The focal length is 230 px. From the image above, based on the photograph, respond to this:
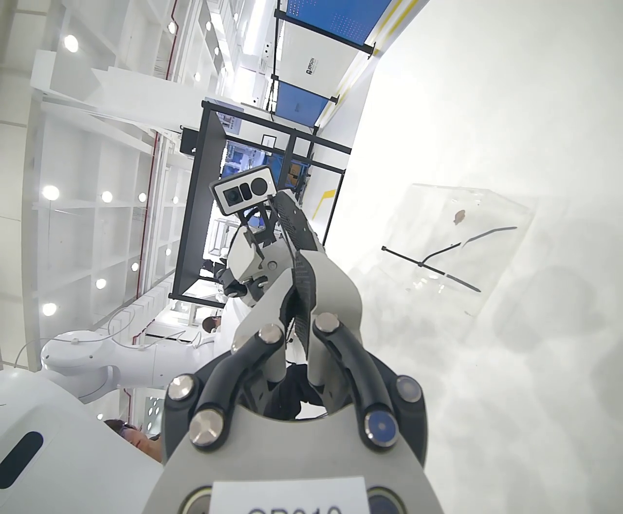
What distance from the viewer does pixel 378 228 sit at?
1.220 feet

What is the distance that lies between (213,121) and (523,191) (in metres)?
0.890

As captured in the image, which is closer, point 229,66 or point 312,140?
point 312,140

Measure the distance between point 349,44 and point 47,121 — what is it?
280.2 centimetres

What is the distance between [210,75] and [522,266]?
4.120 meters

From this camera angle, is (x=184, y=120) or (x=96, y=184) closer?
(x=184, y=120)

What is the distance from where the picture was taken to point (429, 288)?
244 mm

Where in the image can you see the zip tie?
[421, 266]

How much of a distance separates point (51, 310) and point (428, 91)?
3.904 m

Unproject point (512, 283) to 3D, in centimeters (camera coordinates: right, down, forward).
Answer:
(14.6, 2.8, 16.6)

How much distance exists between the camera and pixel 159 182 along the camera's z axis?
3348mm

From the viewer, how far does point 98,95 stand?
6.894ft

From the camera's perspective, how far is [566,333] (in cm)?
12.7

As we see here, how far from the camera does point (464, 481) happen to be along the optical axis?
0.157 meters

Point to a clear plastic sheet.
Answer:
[486, 205]

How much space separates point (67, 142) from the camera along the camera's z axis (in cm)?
232.9

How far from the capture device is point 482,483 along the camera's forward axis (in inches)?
5.73

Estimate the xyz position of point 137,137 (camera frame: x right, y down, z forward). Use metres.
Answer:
(-2.257, -1.413, 3.099)

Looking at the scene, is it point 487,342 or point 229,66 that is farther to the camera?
point 229,66
